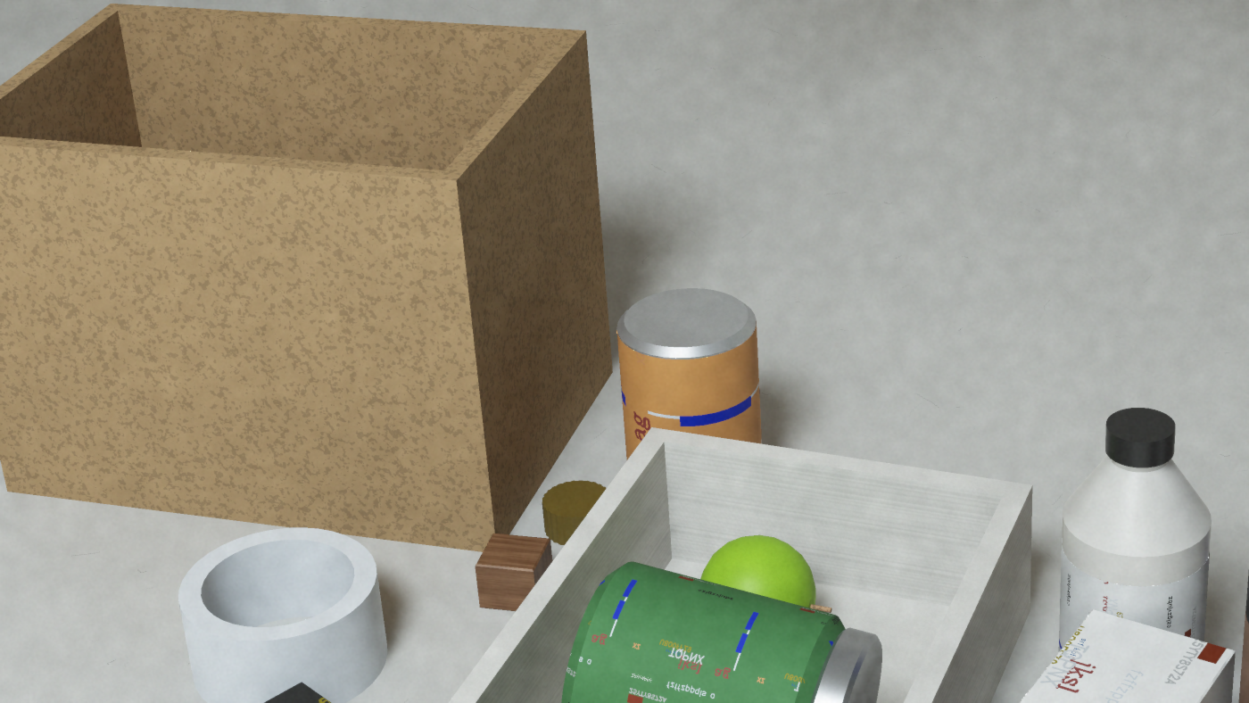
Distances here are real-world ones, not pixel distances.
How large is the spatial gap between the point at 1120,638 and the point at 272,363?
472mm

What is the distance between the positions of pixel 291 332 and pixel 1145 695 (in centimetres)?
48.6

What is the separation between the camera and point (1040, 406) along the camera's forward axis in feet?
4.513

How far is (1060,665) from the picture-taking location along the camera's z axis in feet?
3.393

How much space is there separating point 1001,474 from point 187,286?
1.484ft

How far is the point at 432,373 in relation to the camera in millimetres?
1234

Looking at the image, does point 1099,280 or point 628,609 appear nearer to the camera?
point 628,609

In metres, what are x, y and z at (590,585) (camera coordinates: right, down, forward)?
(-0.017, 0.113, 1.153)

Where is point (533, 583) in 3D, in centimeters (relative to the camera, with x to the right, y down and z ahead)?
(-4.7, 11.8, 121.8)

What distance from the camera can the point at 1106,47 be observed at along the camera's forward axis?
6.023 feet

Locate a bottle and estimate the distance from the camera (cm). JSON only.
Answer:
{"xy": [1136, 534], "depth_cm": 104.7}

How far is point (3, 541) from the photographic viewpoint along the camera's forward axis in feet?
4.338

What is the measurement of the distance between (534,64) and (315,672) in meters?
0.382

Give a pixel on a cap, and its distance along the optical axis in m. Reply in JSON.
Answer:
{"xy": [568, 508], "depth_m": 1.279}

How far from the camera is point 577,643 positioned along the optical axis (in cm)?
100.0

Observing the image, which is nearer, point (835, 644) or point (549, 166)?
point (835, 644)

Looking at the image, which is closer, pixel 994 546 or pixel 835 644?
pixel 835 644

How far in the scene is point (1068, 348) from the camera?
1.432m

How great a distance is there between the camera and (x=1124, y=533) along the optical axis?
1.049 m
